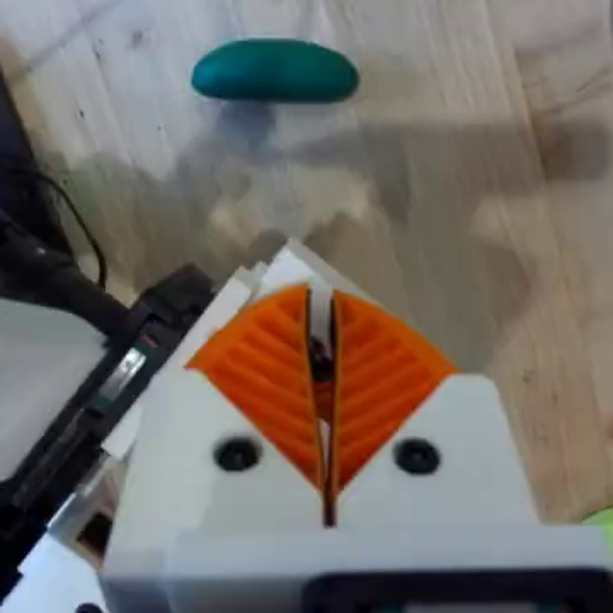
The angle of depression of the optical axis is 75 degrees.
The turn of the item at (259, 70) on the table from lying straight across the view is 0 degrees.
